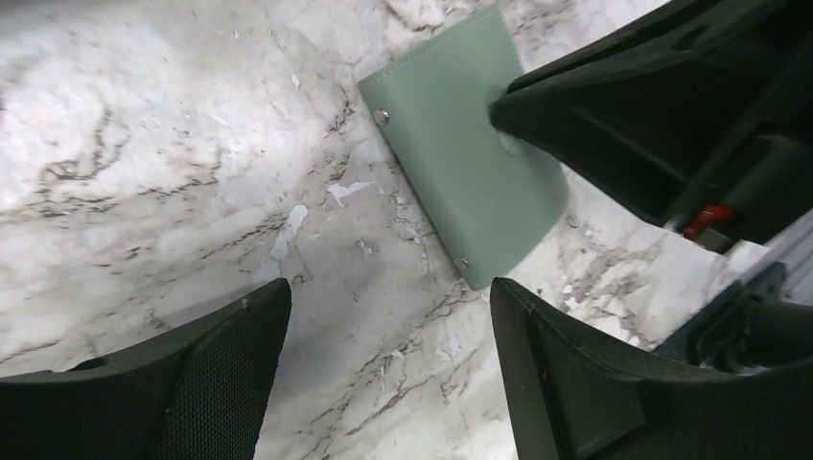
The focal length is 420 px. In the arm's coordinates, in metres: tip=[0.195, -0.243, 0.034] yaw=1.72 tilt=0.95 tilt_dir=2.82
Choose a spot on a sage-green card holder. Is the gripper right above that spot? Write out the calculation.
Sage-green card holder: at (489, 186)
Going straight down, the gripper lands at: (356, 276)
Error right in the picture ≈ 0.057 m
Error up in the picture ≈ 0.038 m
Picture right, in the arm's axes = (cos(yaw), sin(yaw)) = (cos(1.72), sin(1.72)) = (-0.149, 0.989)
Picture up, in the arm's axes = (-sin(yaw), cos(yaw)) = (-0.989, -0.149)
Move = error right * picture right + error up * picture up = 0.057 * (-0.149, 0.989) + 0.038 * (-0.989, -0.149) = (-0.046, 0.051) m
New position = tip + move = (0.195, -0.243) + (-0.046, 0.051) = (0.149, -0.192) m
Distance to move = sqrt((-0.046)^2 + 0.051^2) = 0.069 m
Lined up (within 0.02 m)? 0.069 >= 0.02, so no
